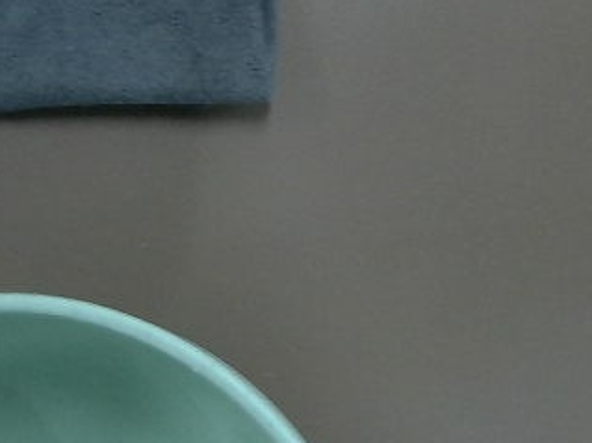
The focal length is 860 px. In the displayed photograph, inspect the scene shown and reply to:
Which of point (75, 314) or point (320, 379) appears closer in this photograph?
point (75, 314)

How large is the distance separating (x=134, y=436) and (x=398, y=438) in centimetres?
19.0

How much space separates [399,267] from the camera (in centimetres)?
35.1

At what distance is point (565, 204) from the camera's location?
351mm

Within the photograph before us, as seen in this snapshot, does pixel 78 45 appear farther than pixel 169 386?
Yes

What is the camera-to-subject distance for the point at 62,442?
187mm

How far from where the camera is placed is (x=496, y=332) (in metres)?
0.35

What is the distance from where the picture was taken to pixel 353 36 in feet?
1.13

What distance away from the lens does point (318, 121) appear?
34.6 cm

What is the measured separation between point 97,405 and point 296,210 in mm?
176

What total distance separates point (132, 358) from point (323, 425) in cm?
19.3

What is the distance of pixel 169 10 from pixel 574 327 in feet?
0.68

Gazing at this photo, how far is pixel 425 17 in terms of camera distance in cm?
34.5

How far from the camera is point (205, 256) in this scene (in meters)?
0.35

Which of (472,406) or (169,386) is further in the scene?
(472,406)

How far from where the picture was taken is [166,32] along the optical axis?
0.34 meters

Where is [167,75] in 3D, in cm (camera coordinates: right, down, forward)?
(-5.0, -5.7, 33.4)

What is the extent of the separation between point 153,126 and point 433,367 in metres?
0.15

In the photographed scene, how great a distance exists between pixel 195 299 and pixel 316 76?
103mm

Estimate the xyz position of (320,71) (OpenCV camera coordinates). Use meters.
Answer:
(0.010, -0.061, 0.346)

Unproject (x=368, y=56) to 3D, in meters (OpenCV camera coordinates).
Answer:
(0.029, -0.067, 0.346)
